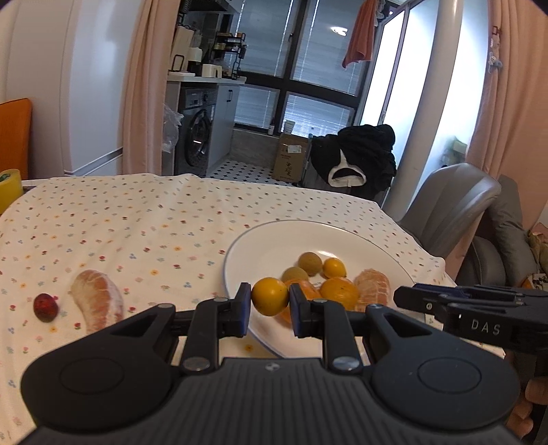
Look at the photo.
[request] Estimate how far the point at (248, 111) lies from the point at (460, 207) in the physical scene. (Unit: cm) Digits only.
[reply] 236.5
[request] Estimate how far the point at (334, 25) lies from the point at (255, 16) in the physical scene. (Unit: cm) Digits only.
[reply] 86.2
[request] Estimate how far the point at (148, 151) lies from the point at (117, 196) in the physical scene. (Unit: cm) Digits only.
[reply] 86.4
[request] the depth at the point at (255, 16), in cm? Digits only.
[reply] 206.2
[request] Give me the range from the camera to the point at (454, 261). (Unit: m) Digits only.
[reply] 0.986
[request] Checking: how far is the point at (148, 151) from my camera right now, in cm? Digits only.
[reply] 107.4
